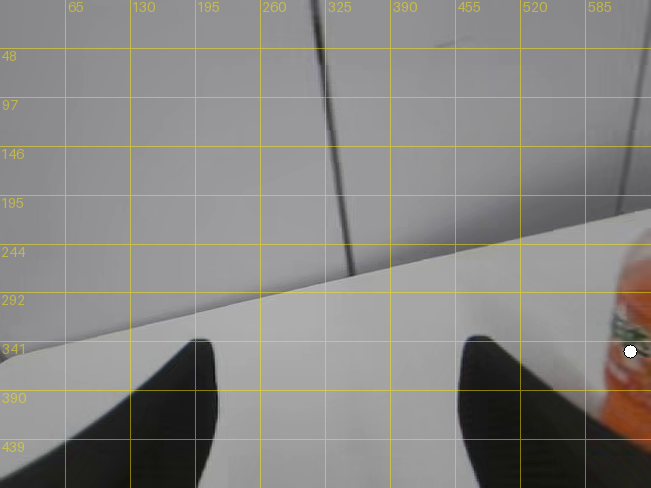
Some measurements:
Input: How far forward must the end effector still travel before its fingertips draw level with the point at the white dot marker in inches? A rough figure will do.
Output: 4 inches.
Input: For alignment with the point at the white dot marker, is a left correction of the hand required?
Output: No.
